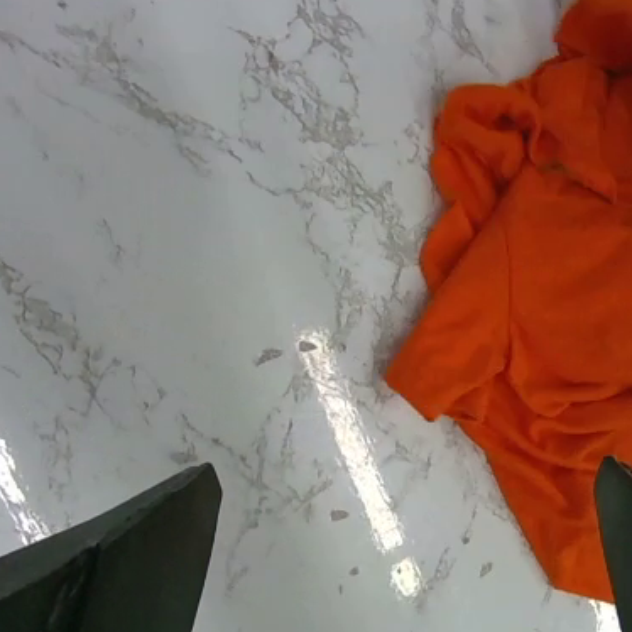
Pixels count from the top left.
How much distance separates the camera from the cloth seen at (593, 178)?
Around 37.1 cm

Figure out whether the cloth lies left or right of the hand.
Right

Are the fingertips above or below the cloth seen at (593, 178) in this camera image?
Below

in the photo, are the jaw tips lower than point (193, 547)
No

